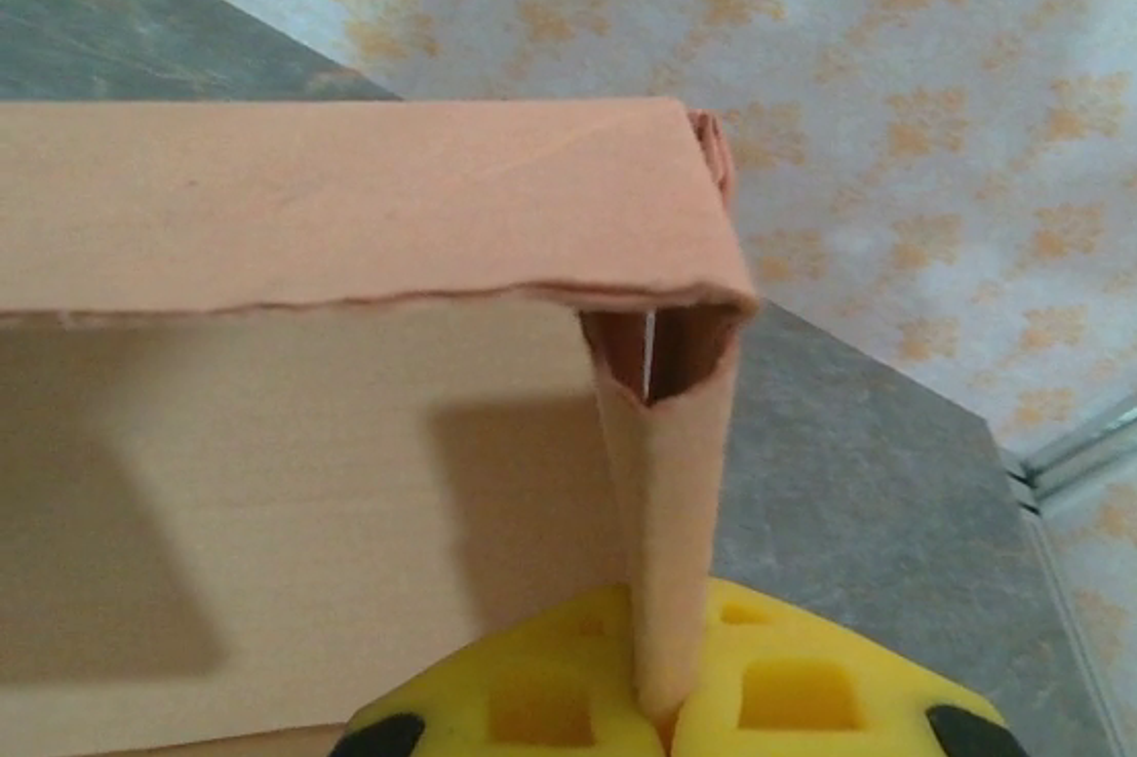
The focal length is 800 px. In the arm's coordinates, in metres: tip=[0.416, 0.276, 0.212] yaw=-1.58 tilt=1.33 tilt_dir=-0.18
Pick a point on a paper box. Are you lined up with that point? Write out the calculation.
Paper box: at (310, 200)
Going straight down, the gripper lands: below the picture
Gap right in the picture ≈ -0.053 m
Gap up in the picture ≈ 0.007 m
Picture right, in the arm's axes = (cos(yaw), sin(yaw)) = (cos(-1.58), sin(-1.58)) = (-0.009, -1.000)
Picture up, in the arm's axes = (-sin(yaw), cos(yaw)) = (1.000, -0.009)
Move = gap right × picture right + gap up × picture up = -0.053 × (-0.009, -1.000) + 0.007 × (1.000, -0.009) = (0.007, 0.053) m
Target = tip + move = (0.416, 0.276) + (0.007, 0.053) = (0.423, 0.329) m
Length of the move = √(0.007² + 0.053²) = 0.053 m
Lined up (within 0.02 m)? 0.053 ≥ 0.02, so no
